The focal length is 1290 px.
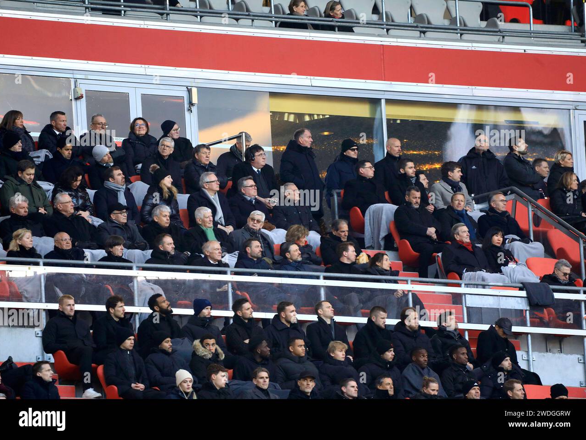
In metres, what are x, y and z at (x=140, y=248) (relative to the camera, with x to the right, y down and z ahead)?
(-1.42, 0.27, 12.01)

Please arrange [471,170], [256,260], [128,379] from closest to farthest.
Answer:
[128,379] → [256,260] → [471,170]

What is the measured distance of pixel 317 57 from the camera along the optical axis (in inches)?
637

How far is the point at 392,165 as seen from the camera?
14.3 metres

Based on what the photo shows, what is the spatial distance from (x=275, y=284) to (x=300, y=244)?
3.64 feet

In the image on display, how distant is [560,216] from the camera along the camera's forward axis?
14621mm

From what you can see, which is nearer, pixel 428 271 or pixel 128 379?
pixel 128 379

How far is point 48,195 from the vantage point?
495 inches

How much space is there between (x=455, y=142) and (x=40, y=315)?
7.44 meters

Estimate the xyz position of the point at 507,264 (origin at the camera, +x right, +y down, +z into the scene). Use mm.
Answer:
(2198, 460, 13193)

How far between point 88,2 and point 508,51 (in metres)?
5.62

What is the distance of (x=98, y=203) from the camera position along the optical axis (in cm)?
1246

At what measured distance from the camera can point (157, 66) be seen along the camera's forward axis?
15440 millimetres

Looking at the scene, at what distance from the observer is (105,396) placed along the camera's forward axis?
10213mm

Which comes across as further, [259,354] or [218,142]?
[218,142]

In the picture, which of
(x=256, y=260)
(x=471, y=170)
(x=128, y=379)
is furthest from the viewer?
(x=471, y=170)

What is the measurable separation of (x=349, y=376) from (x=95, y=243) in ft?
9.13

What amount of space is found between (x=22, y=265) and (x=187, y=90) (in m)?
5.32

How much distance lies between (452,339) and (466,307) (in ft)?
2.14

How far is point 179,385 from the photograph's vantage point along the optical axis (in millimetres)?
10111

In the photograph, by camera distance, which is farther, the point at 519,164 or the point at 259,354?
the point at 519,164

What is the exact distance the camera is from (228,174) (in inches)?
559

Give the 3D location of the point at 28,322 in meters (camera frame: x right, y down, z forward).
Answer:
(-2.19, 0.85, 10.64)
